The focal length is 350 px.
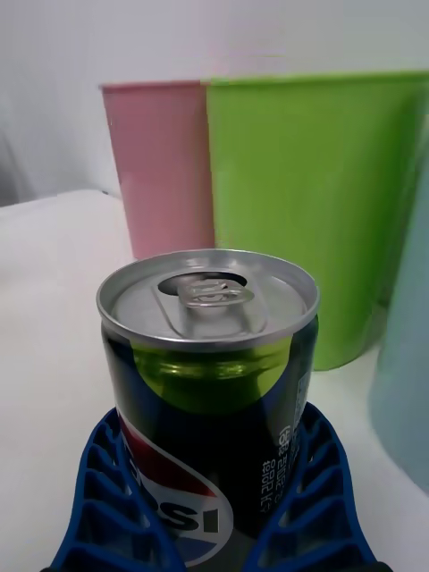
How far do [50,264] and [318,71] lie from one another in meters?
0.430

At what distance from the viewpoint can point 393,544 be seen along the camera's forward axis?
194 mm

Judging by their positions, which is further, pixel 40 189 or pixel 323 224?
pixel 40 189

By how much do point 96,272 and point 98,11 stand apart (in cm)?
44.5

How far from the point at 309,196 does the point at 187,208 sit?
165 millimetres

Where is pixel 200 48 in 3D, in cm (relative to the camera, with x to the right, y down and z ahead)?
(-1.3, -30.8, 44.5)

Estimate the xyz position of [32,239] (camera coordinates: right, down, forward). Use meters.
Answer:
(-0.314, -0.088, 0.616)

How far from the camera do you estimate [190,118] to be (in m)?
0.318

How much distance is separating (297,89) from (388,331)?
0.159m

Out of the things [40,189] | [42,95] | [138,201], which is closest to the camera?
[138,201]

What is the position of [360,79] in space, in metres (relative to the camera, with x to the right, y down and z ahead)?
(0.083, -0.116, 0.192)

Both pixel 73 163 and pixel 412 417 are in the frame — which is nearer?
pixel 412 417

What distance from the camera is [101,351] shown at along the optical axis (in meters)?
0.349

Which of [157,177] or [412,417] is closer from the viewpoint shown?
[412,417]

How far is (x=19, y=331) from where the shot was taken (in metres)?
0.385

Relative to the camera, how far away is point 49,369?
33.0 centimetres

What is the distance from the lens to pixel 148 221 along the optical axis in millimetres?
392

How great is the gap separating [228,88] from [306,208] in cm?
9.2

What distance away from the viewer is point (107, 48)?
1.964ft

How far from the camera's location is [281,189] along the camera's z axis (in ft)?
0.771

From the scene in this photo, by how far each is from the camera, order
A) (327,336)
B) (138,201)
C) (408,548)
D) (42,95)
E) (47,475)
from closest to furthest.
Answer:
(408,548), (47,475), (327,336), (138,201), (42,95)

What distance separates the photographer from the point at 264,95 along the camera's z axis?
20.9 centimetres

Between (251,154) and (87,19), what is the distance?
0.591 meters
